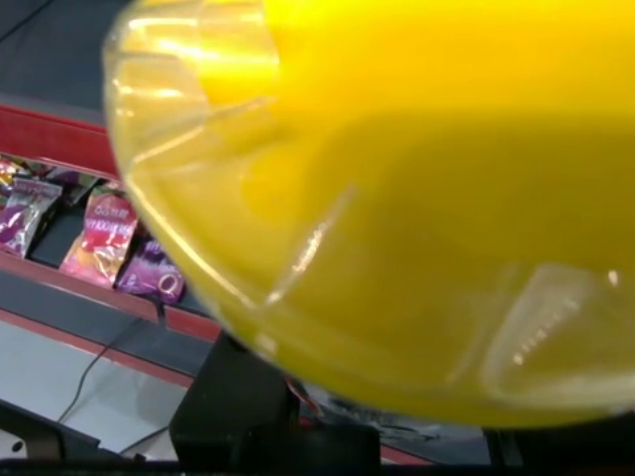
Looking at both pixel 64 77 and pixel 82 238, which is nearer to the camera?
pixel 64 77

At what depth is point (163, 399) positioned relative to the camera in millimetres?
1078

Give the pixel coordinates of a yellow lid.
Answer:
(454, 198)

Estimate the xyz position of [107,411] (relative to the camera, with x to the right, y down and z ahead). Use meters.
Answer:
(-0.501, 0.419, 1.082)

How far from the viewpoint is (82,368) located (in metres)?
1.127

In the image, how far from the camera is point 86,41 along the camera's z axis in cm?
38.4

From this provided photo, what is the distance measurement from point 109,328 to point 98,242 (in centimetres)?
43.5

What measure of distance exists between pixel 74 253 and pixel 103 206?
0.092 meters

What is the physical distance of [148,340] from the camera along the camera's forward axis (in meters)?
1.086

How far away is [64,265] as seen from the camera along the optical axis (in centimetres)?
77.2

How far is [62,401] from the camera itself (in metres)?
1.097

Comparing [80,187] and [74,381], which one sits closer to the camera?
[80,187]

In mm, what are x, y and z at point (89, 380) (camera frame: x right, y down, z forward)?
(-562, 353, 1118)

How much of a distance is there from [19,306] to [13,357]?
0.429ft

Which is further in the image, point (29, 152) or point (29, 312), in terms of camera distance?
point (29, 312)

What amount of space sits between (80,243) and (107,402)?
0.511 metres

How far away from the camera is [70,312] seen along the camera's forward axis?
1145 mm

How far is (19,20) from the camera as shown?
419 millimetres
